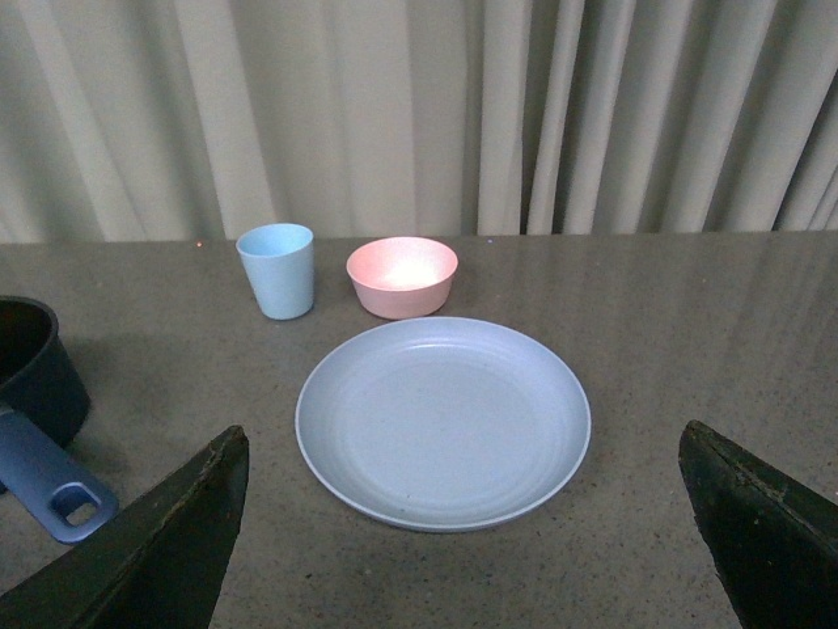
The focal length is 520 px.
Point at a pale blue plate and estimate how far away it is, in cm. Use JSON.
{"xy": [443, 419], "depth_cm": 41.9}
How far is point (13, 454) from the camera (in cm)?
28.6
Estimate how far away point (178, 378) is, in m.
0.478
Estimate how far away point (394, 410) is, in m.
0.427
